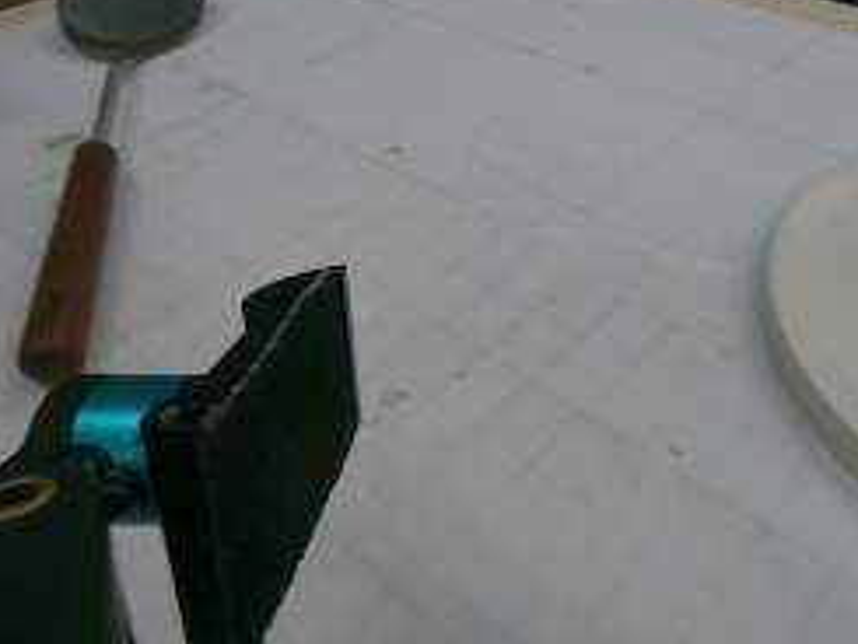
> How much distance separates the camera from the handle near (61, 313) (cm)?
23.8 cm.
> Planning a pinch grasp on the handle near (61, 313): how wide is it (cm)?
It's about 1.9 cm across.
